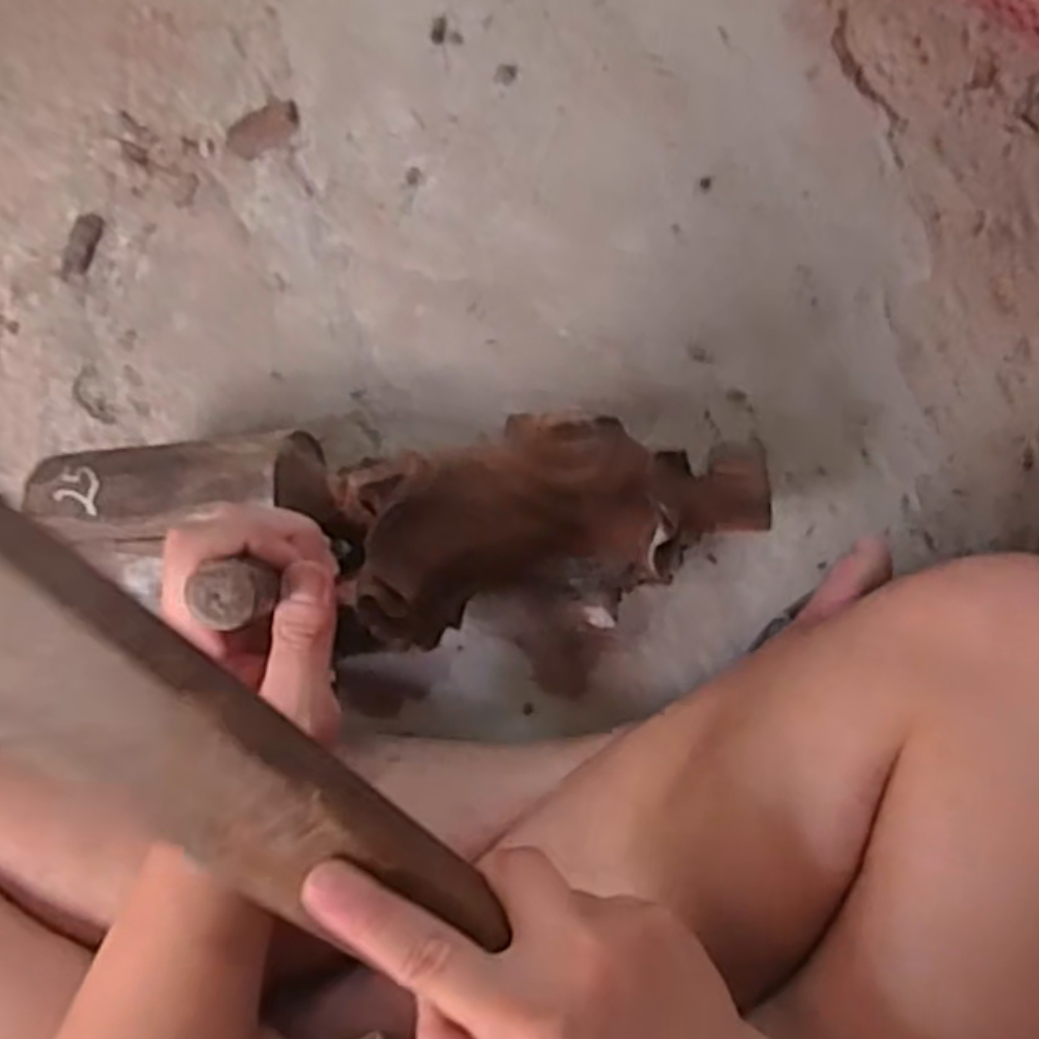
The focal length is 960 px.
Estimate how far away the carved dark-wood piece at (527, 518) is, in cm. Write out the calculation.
Endpoints: (346, 567), (770, 485)
Real size ≈ 22.3 cm
Size in the image = sqrt((770 - 346)^2 + (567 - 485)^2) = 432 px
Distance from the camera = focal length * real size / size in the image = 960 * 22.3 / 432 = 49.6 cm
